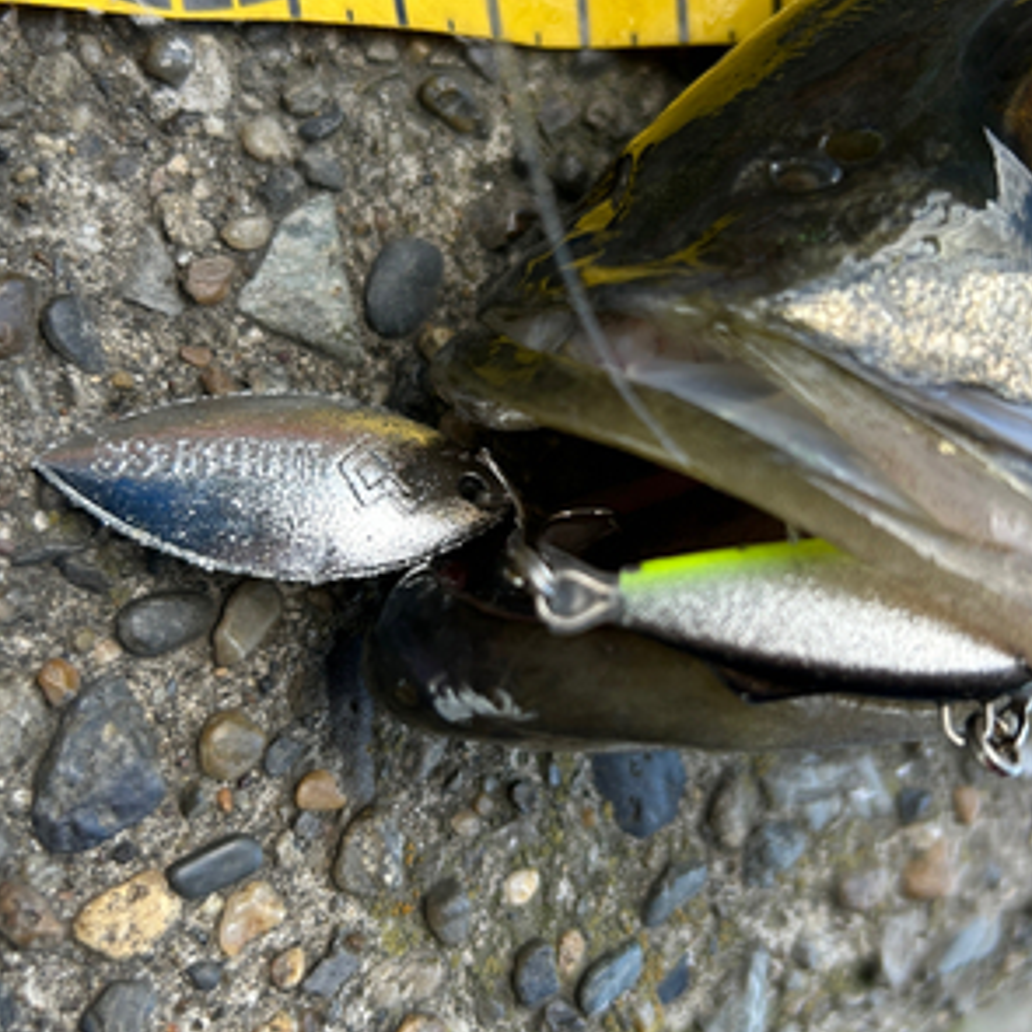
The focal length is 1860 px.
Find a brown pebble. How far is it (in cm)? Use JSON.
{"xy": [127, 918], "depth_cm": 19.5}
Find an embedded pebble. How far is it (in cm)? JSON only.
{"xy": [96, 771], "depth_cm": 19.3}
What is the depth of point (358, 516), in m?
0.184
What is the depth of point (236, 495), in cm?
18.4
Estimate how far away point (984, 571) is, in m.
0.157
